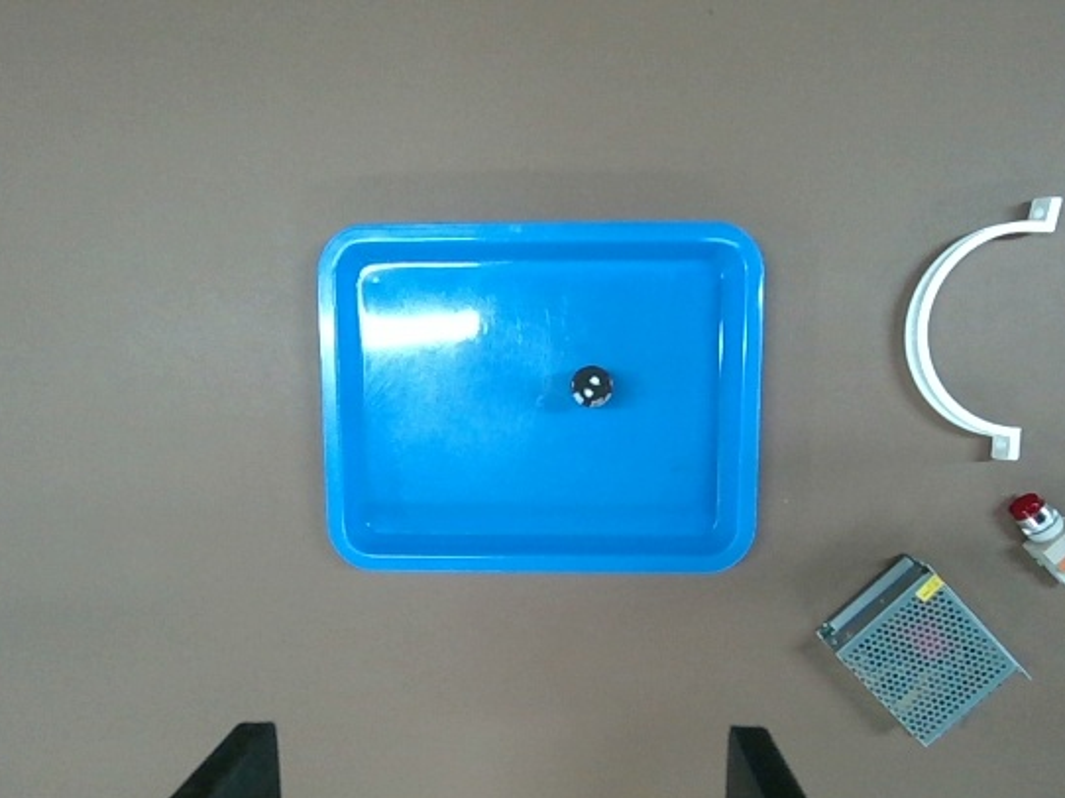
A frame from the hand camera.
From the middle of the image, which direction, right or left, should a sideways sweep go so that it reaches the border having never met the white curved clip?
Left

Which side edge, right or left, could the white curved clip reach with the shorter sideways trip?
Right

